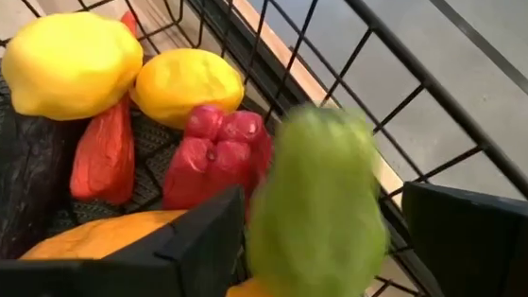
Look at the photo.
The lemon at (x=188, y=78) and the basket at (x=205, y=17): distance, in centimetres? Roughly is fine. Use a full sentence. The vector from the lemon at (x=188, y=78) to the basket at (x=205, y=17) has a length of 9cm.
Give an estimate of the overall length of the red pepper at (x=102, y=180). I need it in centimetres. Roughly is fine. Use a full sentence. A ruler laid along the red pepper at (x=102, y=180) would read about 5cm.
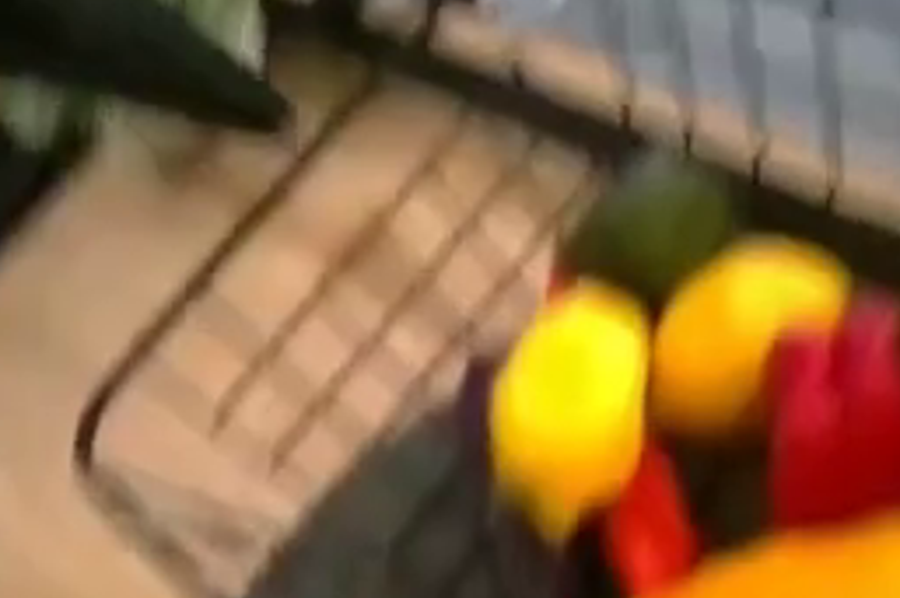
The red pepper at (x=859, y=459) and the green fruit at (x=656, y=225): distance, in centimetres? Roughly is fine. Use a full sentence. The vector from the red pepper at (x=859, y=459) to the green fruit at (x=656, y=225) has a length of 11cm.
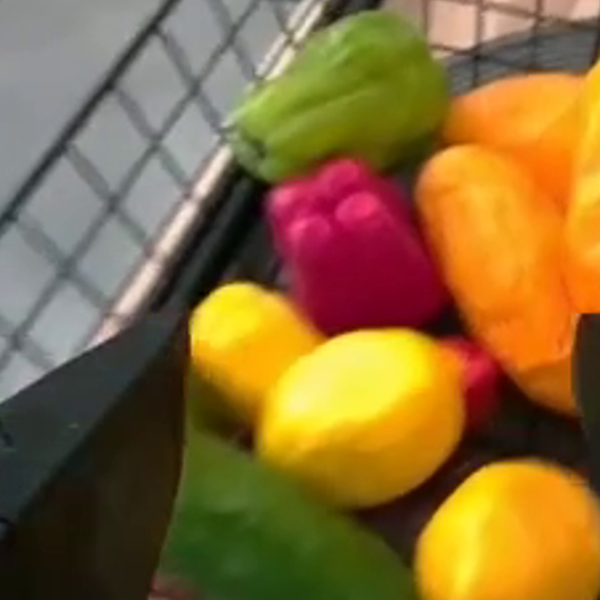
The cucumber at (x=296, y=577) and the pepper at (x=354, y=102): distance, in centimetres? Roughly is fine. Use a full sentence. The vector from the cucumber at (x=296, y=577) to the pepper at (x=354, y=102) has a length of 17cm.
